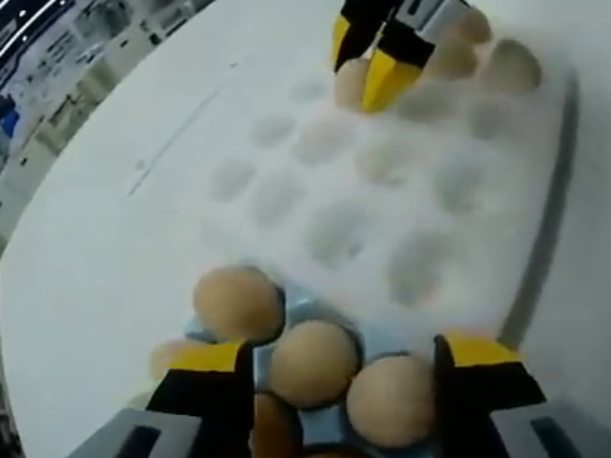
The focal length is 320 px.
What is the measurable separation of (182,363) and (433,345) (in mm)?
98

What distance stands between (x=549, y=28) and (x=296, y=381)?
39.2 centimetres

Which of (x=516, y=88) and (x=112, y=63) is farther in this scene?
(x=112, y=63)

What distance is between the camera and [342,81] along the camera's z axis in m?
0.209

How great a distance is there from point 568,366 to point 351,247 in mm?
135

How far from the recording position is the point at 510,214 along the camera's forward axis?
5.18 inches

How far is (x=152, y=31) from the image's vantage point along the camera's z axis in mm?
2069

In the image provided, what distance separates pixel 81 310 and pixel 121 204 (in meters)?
0.143

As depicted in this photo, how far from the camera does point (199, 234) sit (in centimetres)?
26.2

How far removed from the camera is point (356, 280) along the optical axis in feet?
0.494

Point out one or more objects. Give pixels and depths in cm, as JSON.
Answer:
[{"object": "egg tray", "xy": [372, 189], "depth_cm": 17.3}]

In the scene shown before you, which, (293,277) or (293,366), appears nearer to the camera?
(293,366)

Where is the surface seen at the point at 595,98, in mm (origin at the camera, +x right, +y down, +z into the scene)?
(234, -99, 158)

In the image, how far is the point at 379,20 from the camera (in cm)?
18.5

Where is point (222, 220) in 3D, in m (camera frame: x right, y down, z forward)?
(-0.057, -0.005, 0.211)

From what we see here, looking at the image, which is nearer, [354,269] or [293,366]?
[293,366]

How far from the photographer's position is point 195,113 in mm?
387

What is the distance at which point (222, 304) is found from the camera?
15.2cm
